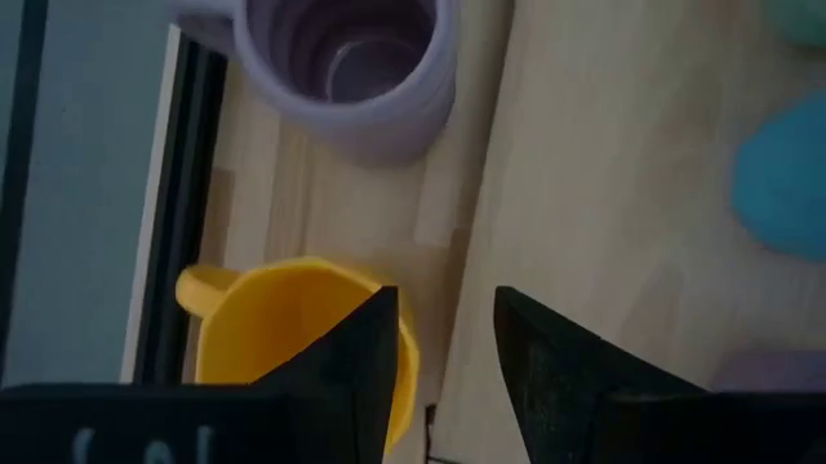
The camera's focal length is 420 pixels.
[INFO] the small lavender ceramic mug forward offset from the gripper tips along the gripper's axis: 14.8 cm.
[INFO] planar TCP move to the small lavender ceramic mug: 4.7 cm to the left and 6.8 cm up.
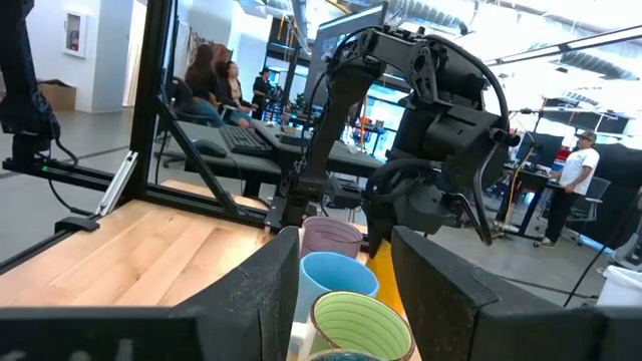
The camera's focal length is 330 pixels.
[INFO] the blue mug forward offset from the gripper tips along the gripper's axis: 22.8 cm.
